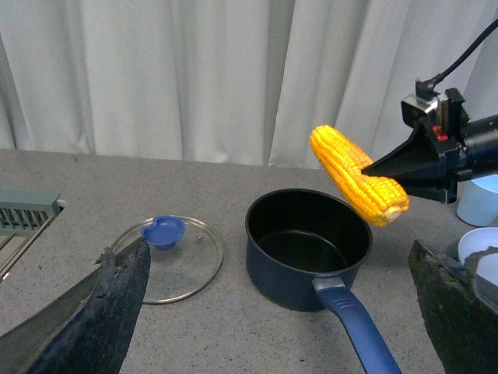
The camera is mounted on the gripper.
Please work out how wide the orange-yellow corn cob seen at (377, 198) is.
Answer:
44 mm.
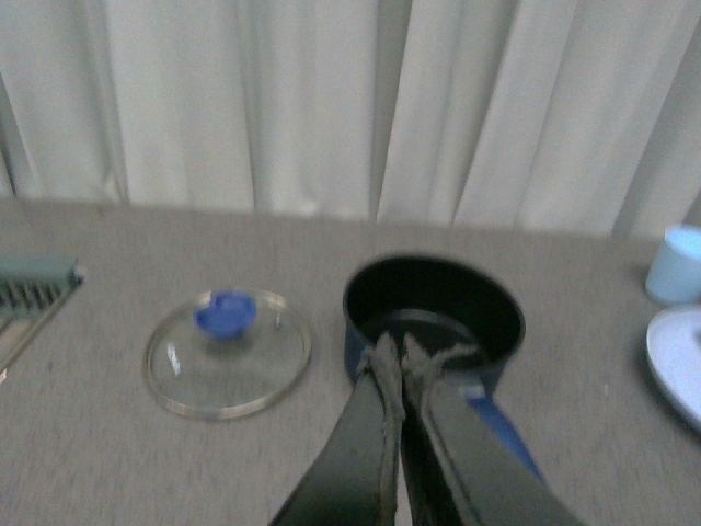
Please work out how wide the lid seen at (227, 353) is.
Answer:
168 mm.
